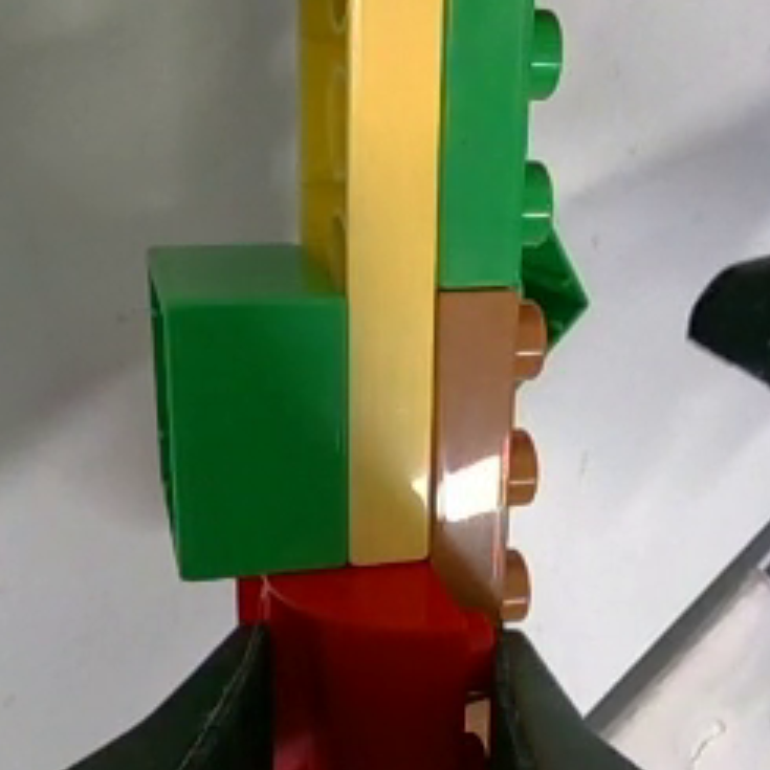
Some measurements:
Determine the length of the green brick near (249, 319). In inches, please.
I'd say 1.4 in.
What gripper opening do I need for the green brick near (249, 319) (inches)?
0.8 in
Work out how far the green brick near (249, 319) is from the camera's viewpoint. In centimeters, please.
It's 12.5 cm away.
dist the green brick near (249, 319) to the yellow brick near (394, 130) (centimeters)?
Looks like 2.4 cm.
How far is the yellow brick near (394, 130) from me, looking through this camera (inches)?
That's 4.7 in.
